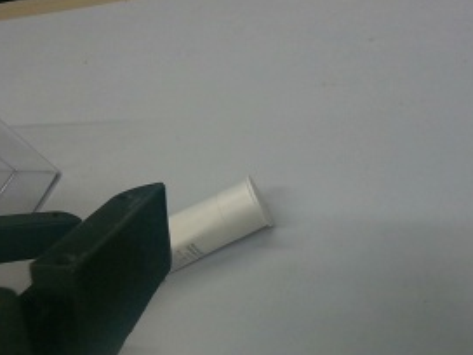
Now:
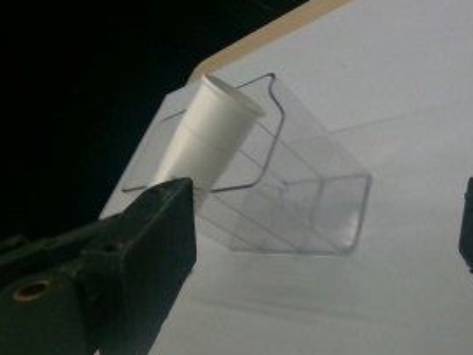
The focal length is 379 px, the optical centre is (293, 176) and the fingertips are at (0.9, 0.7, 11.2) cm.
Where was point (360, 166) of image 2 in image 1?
[48, 163]
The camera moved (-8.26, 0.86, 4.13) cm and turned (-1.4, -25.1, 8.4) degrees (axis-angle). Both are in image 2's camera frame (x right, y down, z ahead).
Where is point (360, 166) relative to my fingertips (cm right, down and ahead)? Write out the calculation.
In image 1: (48, 163)
Lens distortion: small
Without the rotation = (48, 163) rotated by (1.4, 25.1, -8.4) degrees = (241, 176)
Shift in x = 241 - 360 = -119 px
Pixels from centre = 241 - 293 = -52 px
Depth = (focal length · move right - pixels from centre · move ahead) / shift = (379 · (-8.26) - (-52) · 4.13) / (-119) = (-3130.54 - (-214.76)) / (-119) = -2915.78 / (-119) = 24.5 cm
Right of the camera = (x - centre x) · depth / focal length = (360 - 293) · 24.5 / 379 = 4.3 cm
Down from the camera = (y - centre y) · depth / focal length = (166 - 176) · 24.5 / 379 = -0.6 cm
From the fingertips = (right, down, depth) - fingertips = (4.3, -0.6, 24.5) - (0.9, 0.7, 11.2) = (3.4, -1.3, 13.3) cm
Would closing now pinch that exact spot? no
